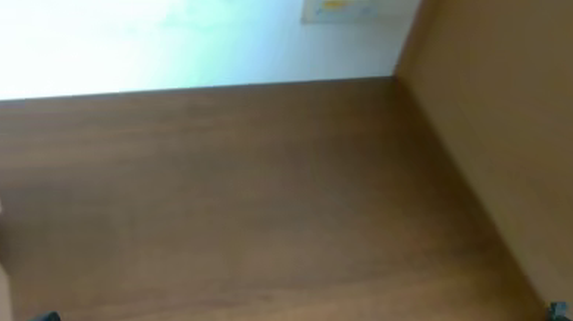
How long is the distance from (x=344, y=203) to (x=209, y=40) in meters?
0.349

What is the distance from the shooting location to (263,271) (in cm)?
63.7

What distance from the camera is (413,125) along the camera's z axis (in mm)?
880

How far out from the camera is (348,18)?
2.710ft

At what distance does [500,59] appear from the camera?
27.84 inches

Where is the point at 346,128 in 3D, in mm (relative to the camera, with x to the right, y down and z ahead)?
(107, -57, 848)

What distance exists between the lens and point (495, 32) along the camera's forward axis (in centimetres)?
71.3

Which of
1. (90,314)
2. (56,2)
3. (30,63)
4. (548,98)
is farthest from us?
(30,63)

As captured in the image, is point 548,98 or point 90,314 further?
point 548,98

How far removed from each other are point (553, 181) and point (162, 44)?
2.040 ft

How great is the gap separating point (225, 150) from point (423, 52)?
0.419 m

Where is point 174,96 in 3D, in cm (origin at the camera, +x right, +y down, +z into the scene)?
(-19.5, -11.3, 84.2)

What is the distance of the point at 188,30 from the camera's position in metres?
0.775

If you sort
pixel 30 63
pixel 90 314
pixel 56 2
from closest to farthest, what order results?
pixel 90 314 < pixel 56 2 < pixel 30 63

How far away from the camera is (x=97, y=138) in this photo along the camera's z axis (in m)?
0.752

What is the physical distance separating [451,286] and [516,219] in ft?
0.495

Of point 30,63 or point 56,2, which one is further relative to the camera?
point 30,63

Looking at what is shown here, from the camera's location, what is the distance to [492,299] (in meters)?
0.653

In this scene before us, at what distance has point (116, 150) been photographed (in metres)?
0.742

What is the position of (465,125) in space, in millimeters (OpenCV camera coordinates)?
(302, -60, 796)

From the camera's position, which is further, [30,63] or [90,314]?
[30,63]

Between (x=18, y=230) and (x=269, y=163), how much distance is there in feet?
1.183

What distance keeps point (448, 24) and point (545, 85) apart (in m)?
0.240
